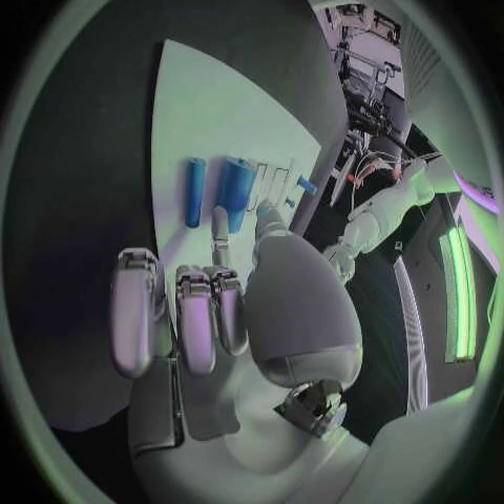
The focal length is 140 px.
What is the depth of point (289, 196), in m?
0.294
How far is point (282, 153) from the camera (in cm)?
20.3
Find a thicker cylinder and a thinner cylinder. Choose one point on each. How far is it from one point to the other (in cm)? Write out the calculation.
Thicker cylinder: pixel (236, 184), depth ≈ 12.2 cm
Thinner cylinder: pixel (196, 190), depth ≈ 10.6 cm
Offset in the image plane ≈ 3.2 cm
Depth offset = 12.2 - 10.6 = 1.6 cm
Straight-line distance = √(offset in the image plane² + depth offset²) = √(3.2² + 1.6²) = 3.6 cm
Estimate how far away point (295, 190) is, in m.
0.309
